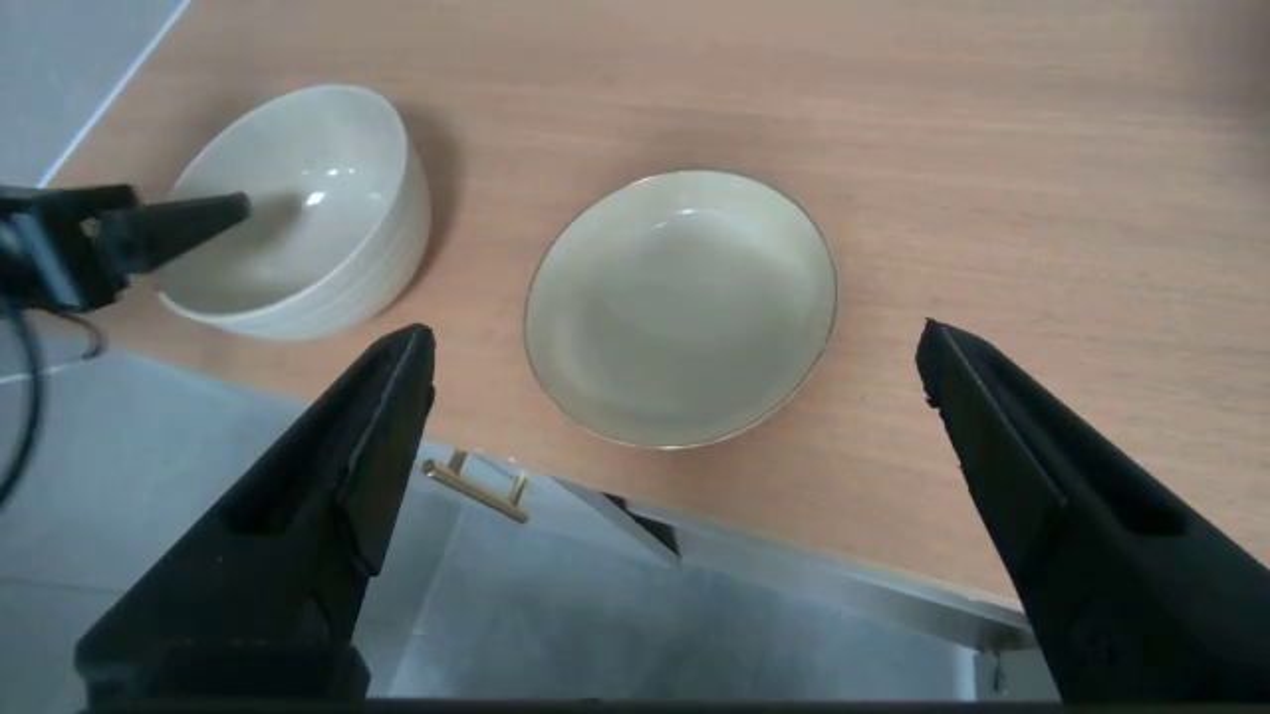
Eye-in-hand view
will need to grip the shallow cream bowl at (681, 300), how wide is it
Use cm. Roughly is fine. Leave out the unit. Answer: 14
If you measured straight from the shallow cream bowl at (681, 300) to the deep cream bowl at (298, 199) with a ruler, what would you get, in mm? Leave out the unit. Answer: 244
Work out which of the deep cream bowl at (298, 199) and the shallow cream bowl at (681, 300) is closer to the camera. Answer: shallow cream bowl
